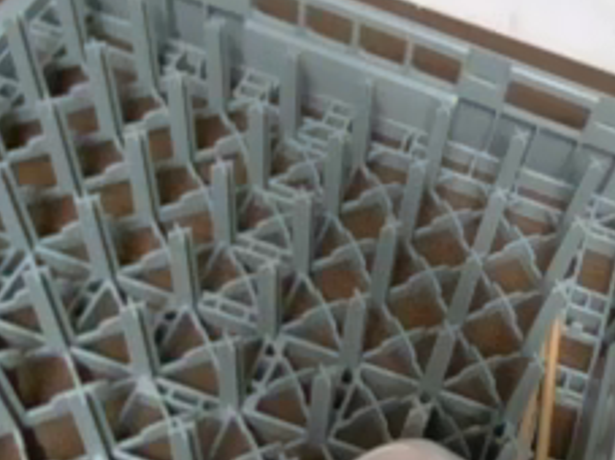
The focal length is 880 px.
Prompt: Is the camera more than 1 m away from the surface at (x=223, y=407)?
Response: no

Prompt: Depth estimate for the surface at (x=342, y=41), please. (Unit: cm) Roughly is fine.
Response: 68 cm

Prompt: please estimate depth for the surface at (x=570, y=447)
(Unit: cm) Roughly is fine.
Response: 52 cm

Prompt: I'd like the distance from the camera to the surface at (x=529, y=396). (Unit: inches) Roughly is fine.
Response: 21 in

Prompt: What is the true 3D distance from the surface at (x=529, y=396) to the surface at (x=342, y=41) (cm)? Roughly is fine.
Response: 30 cm

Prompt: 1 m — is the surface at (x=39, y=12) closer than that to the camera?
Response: yes

